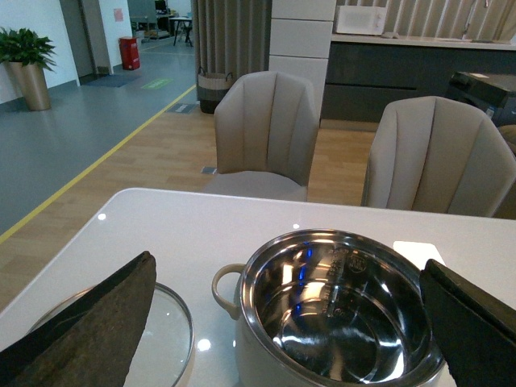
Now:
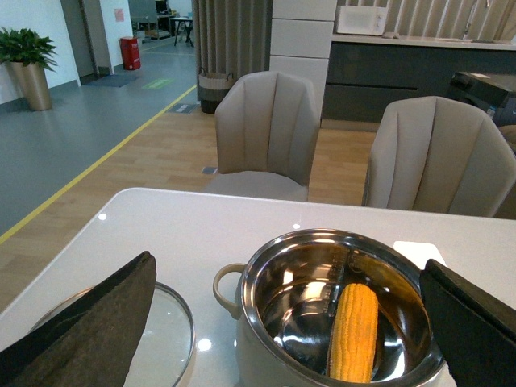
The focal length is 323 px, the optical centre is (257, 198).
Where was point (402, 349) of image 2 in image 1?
[401, 349]
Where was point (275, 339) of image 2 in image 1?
[274, 340]
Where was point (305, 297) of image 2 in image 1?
[305, 297]
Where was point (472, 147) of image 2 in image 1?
[471, 147]
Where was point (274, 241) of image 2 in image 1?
[273, 241]
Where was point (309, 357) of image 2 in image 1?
[308, 357]
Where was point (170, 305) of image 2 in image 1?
[169, 305]
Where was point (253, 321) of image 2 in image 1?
[252, 321]
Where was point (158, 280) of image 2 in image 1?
[158, 280]
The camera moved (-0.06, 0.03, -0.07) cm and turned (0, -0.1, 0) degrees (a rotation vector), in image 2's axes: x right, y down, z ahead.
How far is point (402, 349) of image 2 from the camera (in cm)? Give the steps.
Same point in image 1: (401, 349)
Lens distortion: small
With the camera's turn undone = (401, 349) rotated by (0, 0.1, 0) degrees = (402, 349)
Disparity in x = 402 - 402 = 0 px, too small to triangulate
Estimated depth ≈ 39.0 cm
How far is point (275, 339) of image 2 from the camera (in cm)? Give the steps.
Same point in image 1: (274, 340)
Lens distortion: small
With the camera's turn undone = (274, 340) rotated by (0, 0.1, 0) degrees = (275, 340)
Disparity in y = 340 - 339 = 1 px, too small to triangulate
Estimated depth ≈ 42.7 cm
